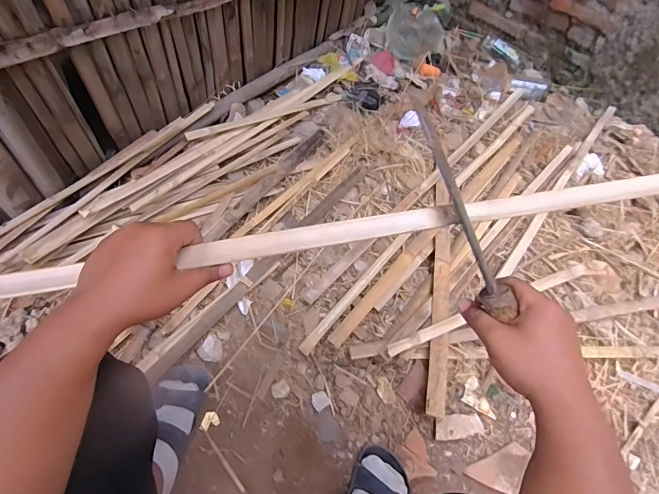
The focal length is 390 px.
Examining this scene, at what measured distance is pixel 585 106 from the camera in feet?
4.33

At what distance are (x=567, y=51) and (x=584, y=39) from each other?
0.05 m

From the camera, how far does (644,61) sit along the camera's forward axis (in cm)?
120.4

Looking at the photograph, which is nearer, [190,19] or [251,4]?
[190,19]

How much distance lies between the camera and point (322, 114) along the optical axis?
1133mm

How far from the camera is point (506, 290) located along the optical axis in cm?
41.2

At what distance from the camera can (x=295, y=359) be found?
2.729ft

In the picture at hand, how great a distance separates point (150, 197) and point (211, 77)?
0.38 m

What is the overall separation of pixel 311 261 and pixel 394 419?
1.178 ft

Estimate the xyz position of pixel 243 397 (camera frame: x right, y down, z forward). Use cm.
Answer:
(-17.5, 29.2, 78.5)

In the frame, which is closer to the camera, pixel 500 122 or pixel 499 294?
pixel 499 294

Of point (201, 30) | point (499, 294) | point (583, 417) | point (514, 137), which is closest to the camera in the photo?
point (583, 417)

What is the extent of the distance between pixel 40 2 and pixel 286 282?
0.70m

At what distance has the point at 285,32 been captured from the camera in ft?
3.65

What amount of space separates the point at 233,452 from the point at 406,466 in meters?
0.32

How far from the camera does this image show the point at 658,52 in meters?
1.18

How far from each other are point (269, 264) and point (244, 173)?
257mm

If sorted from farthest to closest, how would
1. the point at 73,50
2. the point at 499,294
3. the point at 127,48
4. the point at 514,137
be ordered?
1. the point at 514,137
2. the point at 127,48
3. the point at 73,50
4. the point at 499,294

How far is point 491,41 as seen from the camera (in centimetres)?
135.7

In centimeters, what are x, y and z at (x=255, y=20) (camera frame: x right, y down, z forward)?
(-20.4, -61.1, 99.2)

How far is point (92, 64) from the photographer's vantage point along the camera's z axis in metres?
0.72

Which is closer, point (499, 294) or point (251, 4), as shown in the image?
point (499, 294)

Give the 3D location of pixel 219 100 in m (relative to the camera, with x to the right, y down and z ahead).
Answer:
(-0.305, -0.404, 1.018)
